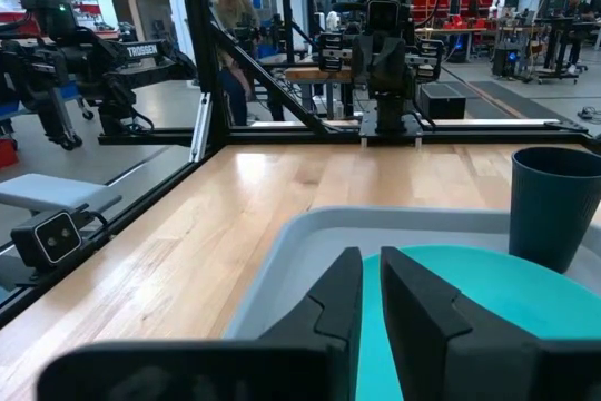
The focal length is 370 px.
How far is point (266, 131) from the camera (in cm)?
77.5
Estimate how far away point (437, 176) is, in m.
0.574
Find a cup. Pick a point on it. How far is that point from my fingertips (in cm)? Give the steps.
Where the fingertips would meet: pixel (376, 261), depth: about 10.9 cm
Cup: pixel (561, 178), depth: about 29.2 cm
Ahead = object depth - fingertip depth = 29.2 - 10.9 = 18.3 cm
Right of the fingertips: about 16.7 cm
Down from the fingertips: about -3.5 cm
Total distance = sqrt(ahead^2 + right^2 + down^2) = sqrt(18.3^2 + 16.7^2 + (-3.5)^2) = 25.0 cm
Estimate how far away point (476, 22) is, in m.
5.016
